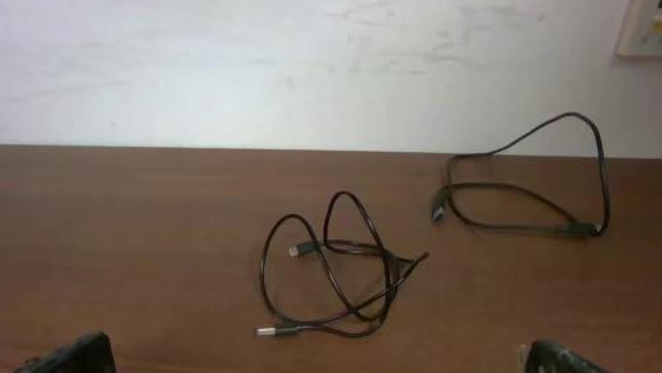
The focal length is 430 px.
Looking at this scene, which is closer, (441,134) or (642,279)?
(642,279)

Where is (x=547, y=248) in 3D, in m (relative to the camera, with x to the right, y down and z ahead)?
(0.211, 0.060, 0.418)

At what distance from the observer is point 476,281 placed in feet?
1.23

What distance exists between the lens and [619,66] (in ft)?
1.83

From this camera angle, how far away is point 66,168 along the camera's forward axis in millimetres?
571

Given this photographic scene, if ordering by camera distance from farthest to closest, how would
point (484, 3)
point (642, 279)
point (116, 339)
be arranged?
point (484, 3)
point (642, 279)
point (116, 339)

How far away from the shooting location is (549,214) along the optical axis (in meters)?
0.47

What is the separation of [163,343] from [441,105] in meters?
0.45

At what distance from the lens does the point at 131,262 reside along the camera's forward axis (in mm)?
393

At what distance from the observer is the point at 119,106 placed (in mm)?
611

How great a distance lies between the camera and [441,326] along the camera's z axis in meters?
0.33

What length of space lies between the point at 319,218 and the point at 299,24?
0.26 meters

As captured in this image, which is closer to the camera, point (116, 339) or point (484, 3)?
point (116, 339)

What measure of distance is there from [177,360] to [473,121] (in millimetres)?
480

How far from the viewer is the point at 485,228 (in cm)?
44.8

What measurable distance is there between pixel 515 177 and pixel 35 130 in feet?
2.27

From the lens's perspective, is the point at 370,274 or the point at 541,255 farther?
the point at 541,255

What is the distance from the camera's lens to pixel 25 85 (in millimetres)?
602

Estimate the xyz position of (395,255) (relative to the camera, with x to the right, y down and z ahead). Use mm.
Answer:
(61, 66, 404)

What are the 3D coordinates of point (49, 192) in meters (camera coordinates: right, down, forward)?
(-0.342, 0.007, 0.511)

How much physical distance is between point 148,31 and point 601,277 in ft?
1.92

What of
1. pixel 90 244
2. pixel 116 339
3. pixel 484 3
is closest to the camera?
pixel 116 339

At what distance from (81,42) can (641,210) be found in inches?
28.45
